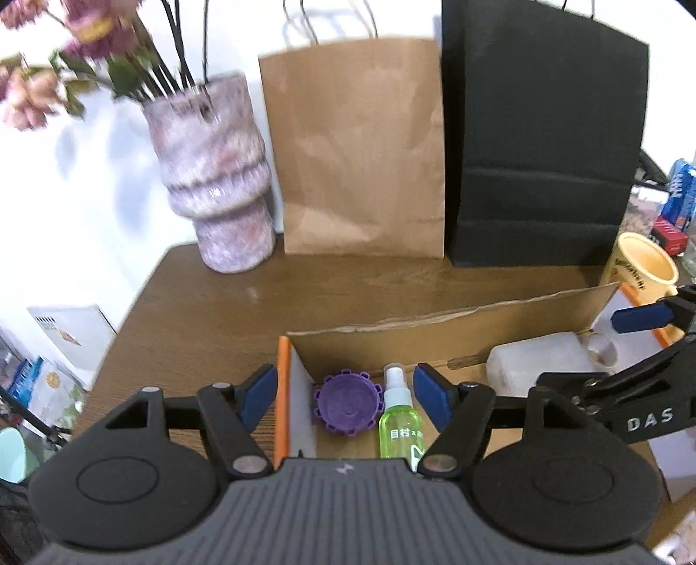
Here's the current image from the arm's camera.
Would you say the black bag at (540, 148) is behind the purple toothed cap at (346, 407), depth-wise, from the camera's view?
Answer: Yes
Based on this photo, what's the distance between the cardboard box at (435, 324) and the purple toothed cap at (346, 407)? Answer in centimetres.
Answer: 9.3 cm
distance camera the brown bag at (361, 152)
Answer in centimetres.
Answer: 34.0 cm
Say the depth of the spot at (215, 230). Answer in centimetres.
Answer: 36.8 cm
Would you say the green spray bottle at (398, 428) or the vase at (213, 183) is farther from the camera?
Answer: The vase
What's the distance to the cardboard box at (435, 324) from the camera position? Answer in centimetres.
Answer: 24.2 cm
